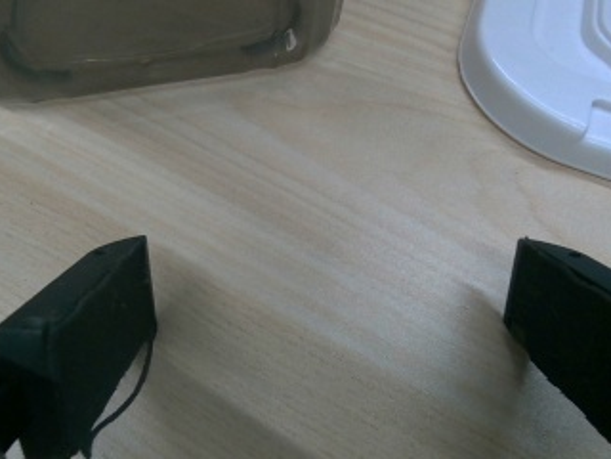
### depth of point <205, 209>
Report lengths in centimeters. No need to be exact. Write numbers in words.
Eleven centimetres.

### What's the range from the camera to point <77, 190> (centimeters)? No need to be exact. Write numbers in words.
Twelve centimetres.

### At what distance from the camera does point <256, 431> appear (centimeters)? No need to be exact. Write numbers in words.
Nine centimetres.

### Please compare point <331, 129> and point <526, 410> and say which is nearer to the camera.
Point <526, 410>.

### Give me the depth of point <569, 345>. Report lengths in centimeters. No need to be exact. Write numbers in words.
Seven centimetres.

